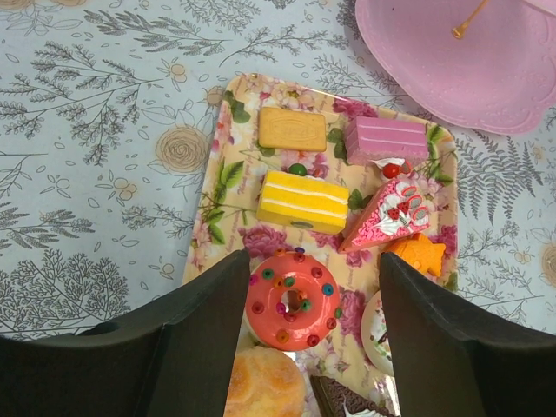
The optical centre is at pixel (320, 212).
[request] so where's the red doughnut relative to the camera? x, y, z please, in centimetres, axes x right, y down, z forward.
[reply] (-1.9, 6.4, 25.0)
